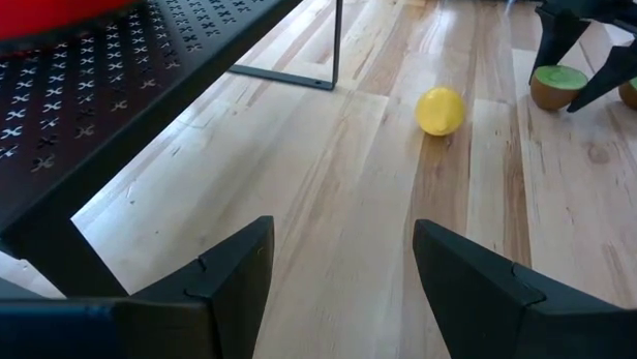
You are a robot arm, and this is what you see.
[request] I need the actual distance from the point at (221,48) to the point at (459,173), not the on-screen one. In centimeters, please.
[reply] 22
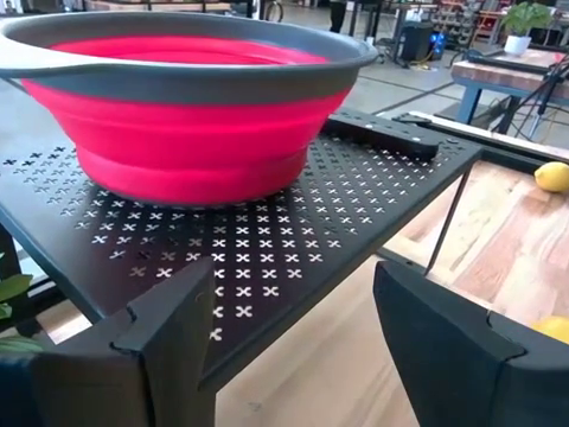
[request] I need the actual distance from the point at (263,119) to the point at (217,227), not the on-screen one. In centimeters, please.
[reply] 7
